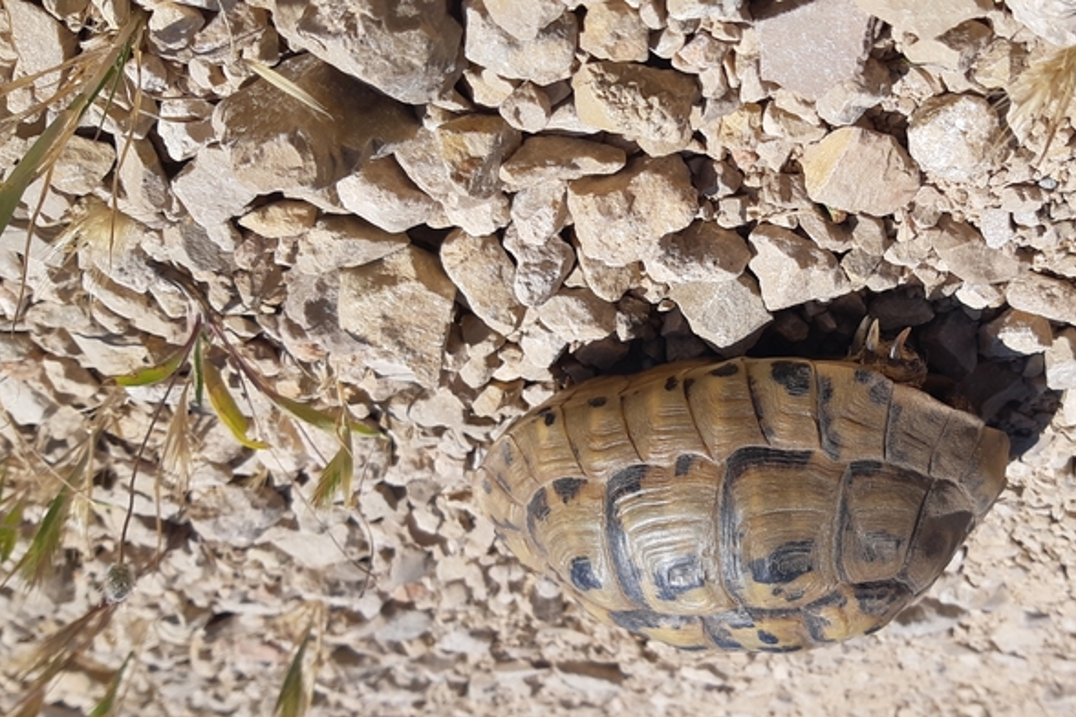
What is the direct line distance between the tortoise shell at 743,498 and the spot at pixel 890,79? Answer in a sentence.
The Euclidean distance from the tortoise shell at 743,498 to the spot at pixel 890,79 measures 153 millimetres.
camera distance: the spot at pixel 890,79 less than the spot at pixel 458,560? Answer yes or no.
yes
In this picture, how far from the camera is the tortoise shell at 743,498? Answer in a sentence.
Looking through the camera, the tortoise shell at 743,498 is about 465 millimetres away.
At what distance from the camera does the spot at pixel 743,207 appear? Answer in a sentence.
From the viewpoint of this photo, the spot at pixel 743,207 is 468 millimetres away.
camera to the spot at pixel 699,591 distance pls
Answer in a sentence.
Judging by eye, the spot at pixel 699,591 is 475 millimetres from the camera.
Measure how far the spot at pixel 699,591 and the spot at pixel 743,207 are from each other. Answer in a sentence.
A straight line from the spot at pixel 699,591 to the spot at pixel 743,207 would be 140 millimetres long.
